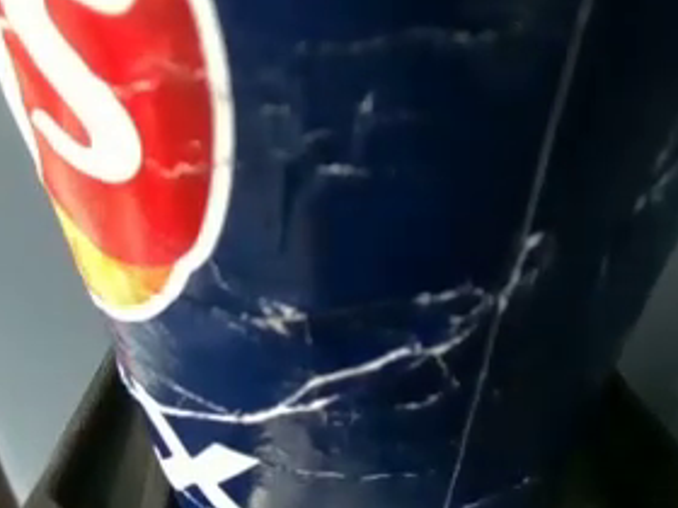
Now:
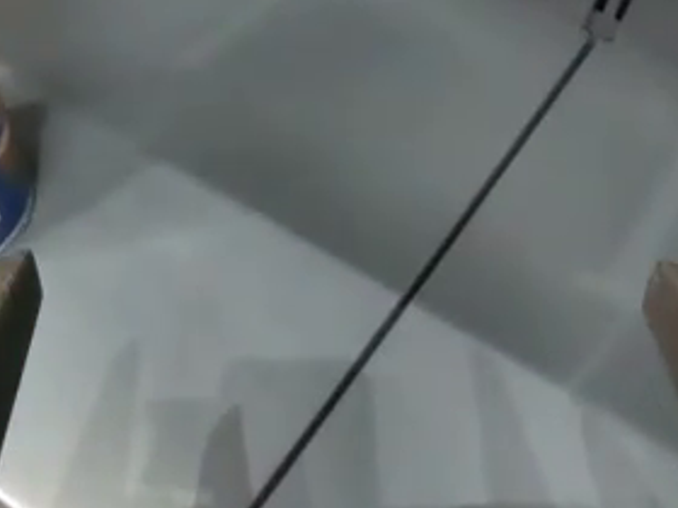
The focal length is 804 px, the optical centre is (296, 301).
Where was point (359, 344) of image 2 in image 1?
out of view
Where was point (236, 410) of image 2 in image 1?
out of view
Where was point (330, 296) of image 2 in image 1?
out of view
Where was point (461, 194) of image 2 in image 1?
out of view
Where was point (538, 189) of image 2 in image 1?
out of view
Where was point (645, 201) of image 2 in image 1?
out of view
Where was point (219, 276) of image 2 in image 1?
out of view
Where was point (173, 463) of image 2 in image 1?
out of view
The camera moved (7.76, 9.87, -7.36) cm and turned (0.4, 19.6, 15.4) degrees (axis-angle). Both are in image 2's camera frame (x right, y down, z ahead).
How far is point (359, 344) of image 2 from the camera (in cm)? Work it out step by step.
Same point in image 1: out of view, so can't triangulate
Depth by eye ≈ 26.5 cm
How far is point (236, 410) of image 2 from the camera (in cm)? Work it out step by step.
Same point in image 1: out of view, so can't triangulate
Depth by eye ≈ 24.9 cm
